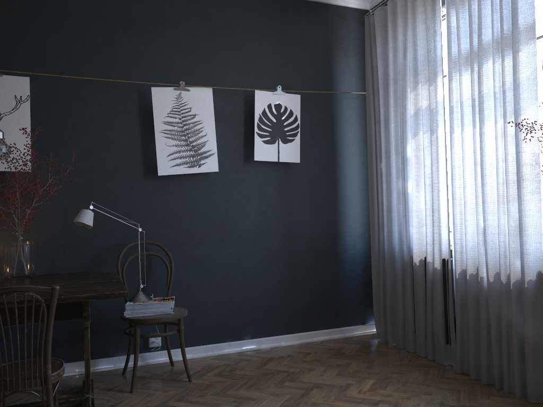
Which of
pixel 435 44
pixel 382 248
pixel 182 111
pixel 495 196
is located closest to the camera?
pixel 495 196

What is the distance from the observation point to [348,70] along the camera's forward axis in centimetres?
423

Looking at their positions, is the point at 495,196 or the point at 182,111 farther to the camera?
the point at 182,111

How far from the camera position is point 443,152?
129 inches

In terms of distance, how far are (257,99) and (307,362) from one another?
2.07m

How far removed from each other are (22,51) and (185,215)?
1.61m

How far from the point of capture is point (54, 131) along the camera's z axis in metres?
3.33

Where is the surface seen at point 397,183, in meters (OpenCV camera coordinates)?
(0.99, -0.22, 3.71)

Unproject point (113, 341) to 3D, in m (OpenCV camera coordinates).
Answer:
(-1.16, 0.95, 3.44)

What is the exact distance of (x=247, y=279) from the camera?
3.83 m

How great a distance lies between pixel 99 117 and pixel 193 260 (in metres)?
1.28

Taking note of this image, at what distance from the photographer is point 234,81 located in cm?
383

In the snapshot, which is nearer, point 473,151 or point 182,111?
point 473,151

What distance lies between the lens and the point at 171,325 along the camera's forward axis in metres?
3.59

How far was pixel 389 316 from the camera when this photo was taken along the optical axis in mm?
3840

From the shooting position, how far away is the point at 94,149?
342 centimetres

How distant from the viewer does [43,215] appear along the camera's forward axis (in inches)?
129

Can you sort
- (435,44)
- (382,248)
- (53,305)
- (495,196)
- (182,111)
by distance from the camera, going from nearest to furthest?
(53,305) < (495,196) < (435,44) < (182,111) < (382,248)

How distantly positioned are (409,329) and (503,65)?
6.51 feet

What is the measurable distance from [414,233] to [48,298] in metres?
2.50

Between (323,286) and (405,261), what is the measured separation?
0.79 meters

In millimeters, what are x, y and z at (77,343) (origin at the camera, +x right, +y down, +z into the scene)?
(-1380, 945, 3347)

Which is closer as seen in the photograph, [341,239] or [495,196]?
[495,196]
